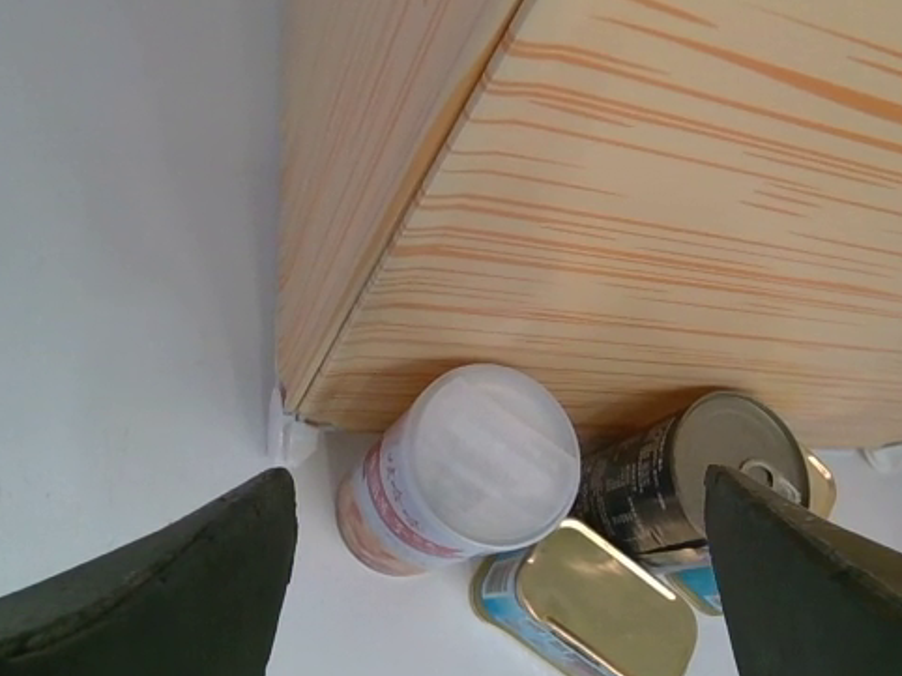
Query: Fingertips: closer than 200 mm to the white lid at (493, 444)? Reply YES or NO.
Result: YES.
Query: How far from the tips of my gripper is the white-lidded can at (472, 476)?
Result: 9.8 cm.
